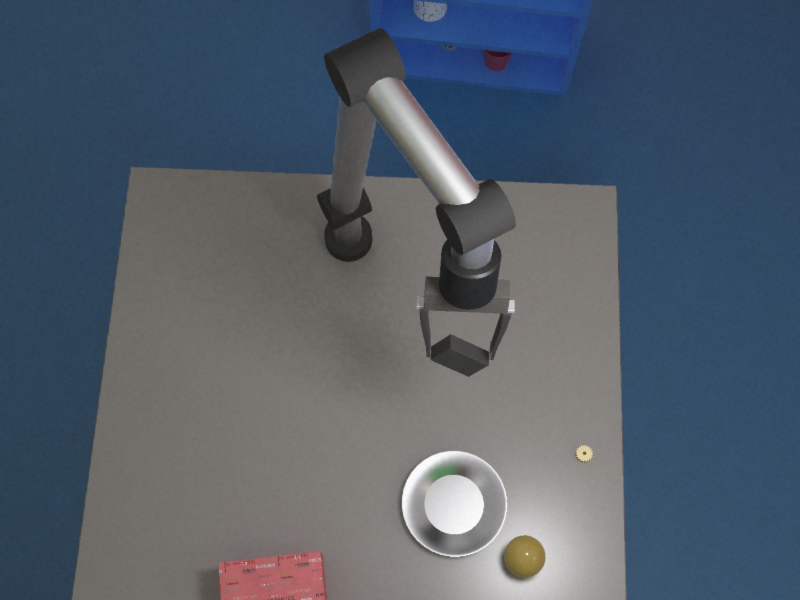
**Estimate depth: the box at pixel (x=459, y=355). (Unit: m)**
about 1.53 metres

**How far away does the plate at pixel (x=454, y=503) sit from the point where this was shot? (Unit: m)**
about 1.84 metres

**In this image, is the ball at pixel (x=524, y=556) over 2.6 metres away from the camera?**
no

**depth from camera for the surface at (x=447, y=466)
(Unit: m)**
about 1.85 metres

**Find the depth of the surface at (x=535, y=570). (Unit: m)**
about 1.75 metres

